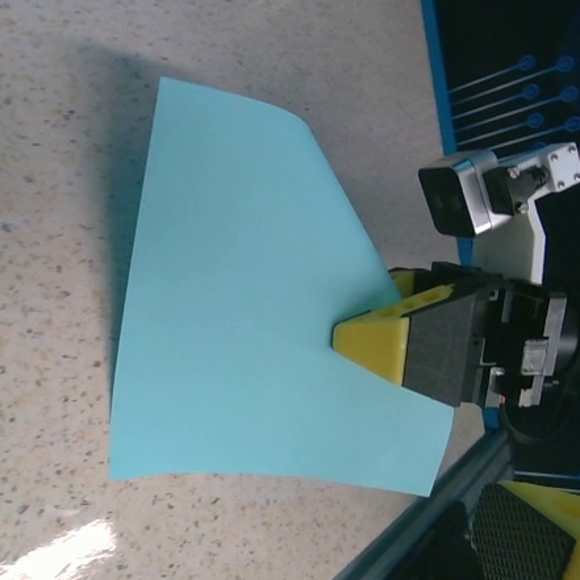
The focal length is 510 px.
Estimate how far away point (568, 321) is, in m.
0.261
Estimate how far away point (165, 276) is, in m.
0.241
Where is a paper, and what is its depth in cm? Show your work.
Pixel: (254, 253)
Opposite edges: (279, 474), (297, 118)
Size in pixels = √((297 - 279)² + (474 - 118)²) = 356 px
Physical size ≈ 18.7 cm
Depth = focal length × physical size / size in pixels = 510 × 18.7 / 356 = 26.8 cm
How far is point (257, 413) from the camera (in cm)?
27.0
